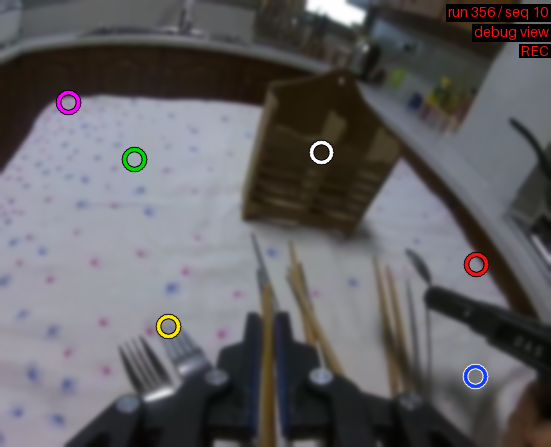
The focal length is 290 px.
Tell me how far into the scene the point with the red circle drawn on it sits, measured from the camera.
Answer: 51.4 centimetres
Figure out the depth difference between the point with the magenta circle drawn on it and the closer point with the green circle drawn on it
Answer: 7.4 centimetres
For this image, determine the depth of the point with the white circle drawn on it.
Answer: 31.4 centimetres
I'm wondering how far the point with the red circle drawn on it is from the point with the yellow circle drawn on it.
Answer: 59.3 centimetres
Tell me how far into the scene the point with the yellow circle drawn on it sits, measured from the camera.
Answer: 25.2 centimetres
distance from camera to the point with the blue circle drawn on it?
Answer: 29.0 centimetres
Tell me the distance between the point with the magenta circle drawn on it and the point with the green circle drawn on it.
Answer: 29.5 centimetres
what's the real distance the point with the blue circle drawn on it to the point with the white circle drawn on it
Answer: 36.2 centimetres
